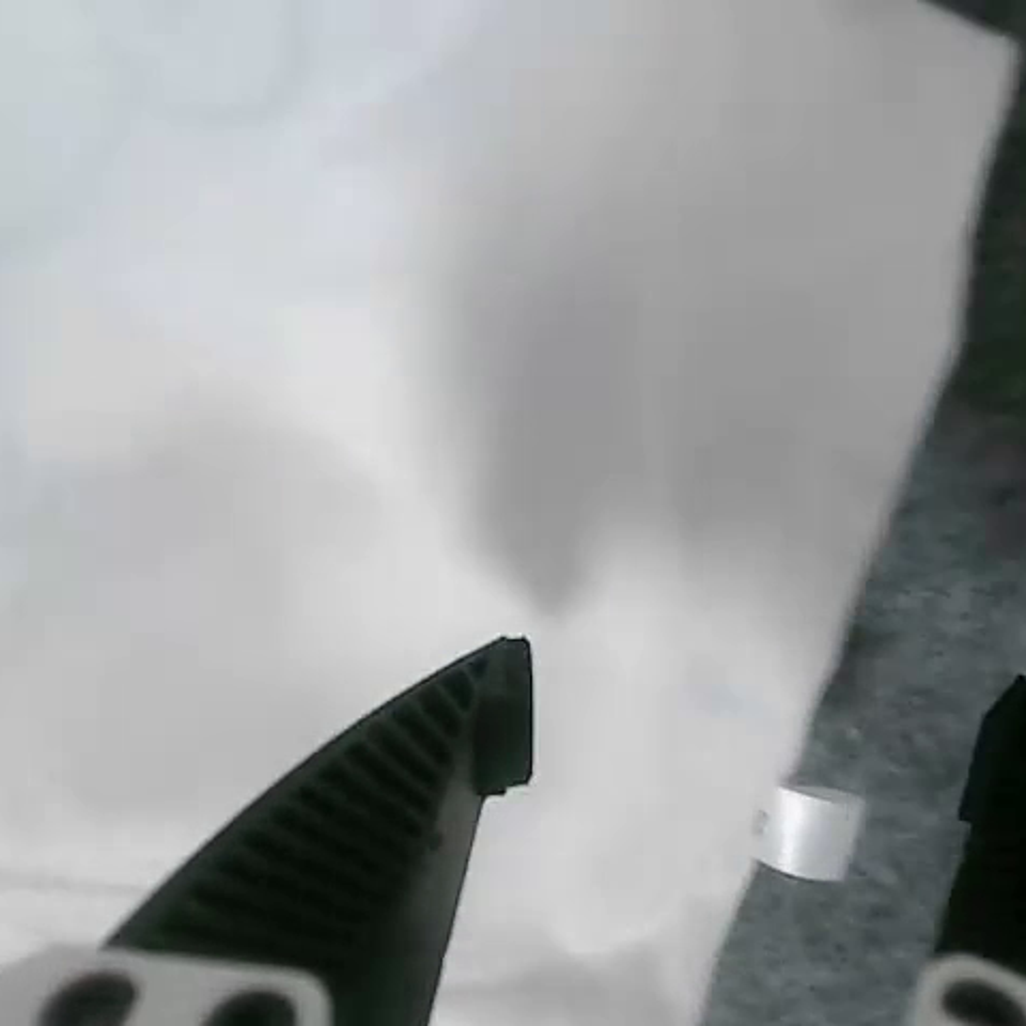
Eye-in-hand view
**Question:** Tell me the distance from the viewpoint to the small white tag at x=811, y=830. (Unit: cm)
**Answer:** 15.5 cm

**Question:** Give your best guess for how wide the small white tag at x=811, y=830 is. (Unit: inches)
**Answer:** 0.6 in

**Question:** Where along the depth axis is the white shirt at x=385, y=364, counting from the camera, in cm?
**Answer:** 14.4 cm

